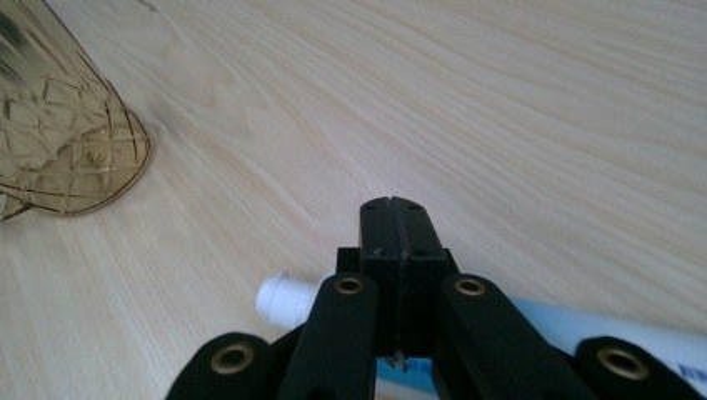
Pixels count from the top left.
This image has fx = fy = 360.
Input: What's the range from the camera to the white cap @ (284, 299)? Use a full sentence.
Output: From the lens, the white cap @ (284, 299) is about 0.12 metres away.
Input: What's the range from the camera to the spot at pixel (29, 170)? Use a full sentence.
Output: From the lens, the spot at pixel (29, 170) is about 0.17 metres away.
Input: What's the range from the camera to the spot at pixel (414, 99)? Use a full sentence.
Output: From the lens, the spot at pixel (414, 99) is about 0.21 metres away.
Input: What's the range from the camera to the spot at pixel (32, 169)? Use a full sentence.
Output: From the lens, the spot at pixel (32, 169) is about 0.17 metres away.
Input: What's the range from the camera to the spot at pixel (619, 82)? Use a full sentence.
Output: From the lens, the spot at pixel (619, 82) is about 0.19 metres away.
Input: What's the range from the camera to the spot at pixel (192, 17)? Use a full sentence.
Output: From the lens, the spot at pixel (192, 17) is about 0.29 metres away.
